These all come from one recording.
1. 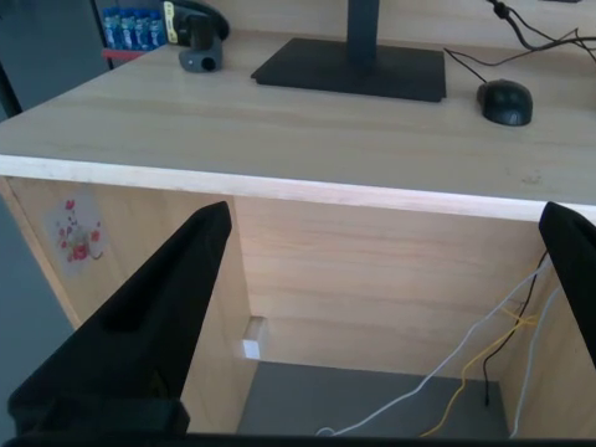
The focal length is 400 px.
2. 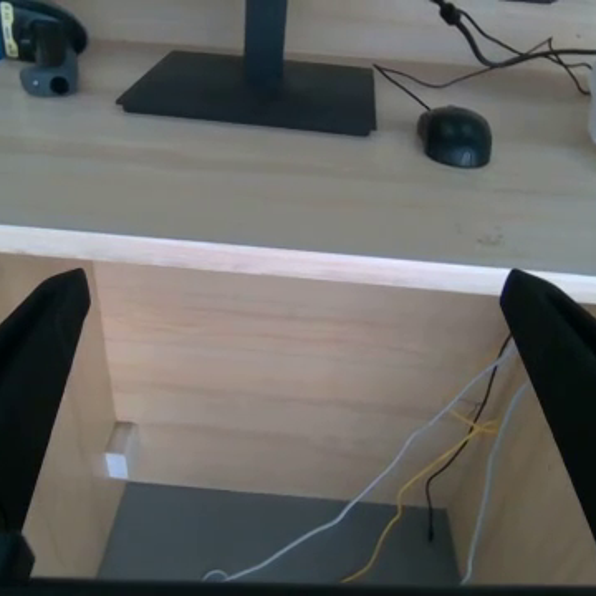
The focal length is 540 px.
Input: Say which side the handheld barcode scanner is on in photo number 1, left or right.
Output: left
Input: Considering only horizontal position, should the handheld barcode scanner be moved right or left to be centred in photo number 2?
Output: right
